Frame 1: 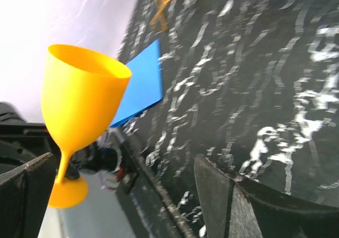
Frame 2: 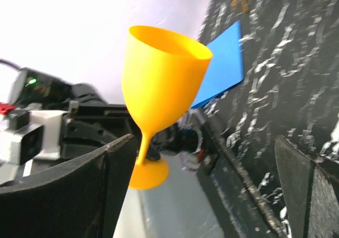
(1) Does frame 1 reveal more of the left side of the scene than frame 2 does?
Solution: No.
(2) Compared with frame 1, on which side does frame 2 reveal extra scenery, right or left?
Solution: Left.
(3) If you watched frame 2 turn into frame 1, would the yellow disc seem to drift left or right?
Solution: Left.
